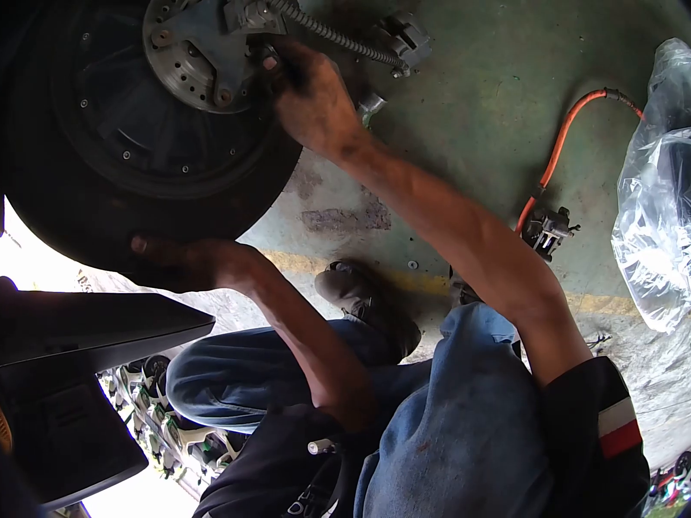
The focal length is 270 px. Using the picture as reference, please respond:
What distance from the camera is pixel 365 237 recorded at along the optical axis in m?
0.507

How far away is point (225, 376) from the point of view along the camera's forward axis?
341 mm

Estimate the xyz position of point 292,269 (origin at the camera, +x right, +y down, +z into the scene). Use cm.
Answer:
(-12.8, 2.5, 63.8)

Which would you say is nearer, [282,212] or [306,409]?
[306,409]

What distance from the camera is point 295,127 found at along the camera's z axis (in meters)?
0.208

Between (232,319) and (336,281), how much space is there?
0.658m

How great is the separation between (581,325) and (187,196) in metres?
0.719

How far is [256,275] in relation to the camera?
0.820ft

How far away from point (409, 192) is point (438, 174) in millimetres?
207

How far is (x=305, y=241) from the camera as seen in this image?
22.68 inches

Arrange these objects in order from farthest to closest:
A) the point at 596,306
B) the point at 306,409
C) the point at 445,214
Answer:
the point at 596,306 > the point at 306,409 > the point at 445,214

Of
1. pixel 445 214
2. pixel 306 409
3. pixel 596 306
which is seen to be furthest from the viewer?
pixel 596 306

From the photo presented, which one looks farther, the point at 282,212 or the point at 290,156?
the point at 282,212

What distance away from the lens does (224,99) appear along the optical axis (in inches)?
7.04

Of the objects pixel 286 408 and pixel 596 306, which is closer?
pixel 286 408

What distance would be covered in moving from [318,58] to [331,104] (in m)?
0.046

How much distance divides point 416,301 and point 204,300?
0.845 meters

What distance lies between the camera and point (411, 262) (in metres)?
0.496

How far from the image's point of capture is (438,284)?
1.629ft

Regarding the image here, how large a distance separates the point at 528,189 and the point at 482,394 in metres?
0.334

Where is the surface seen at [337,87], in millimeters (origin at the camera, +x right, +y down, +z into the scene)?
(-9, -146, 194)

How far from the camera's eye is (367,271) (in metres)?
0.533

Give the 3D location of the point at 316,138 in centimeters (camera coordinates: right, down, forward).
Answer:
(-2.7, -10.5, 21.5)
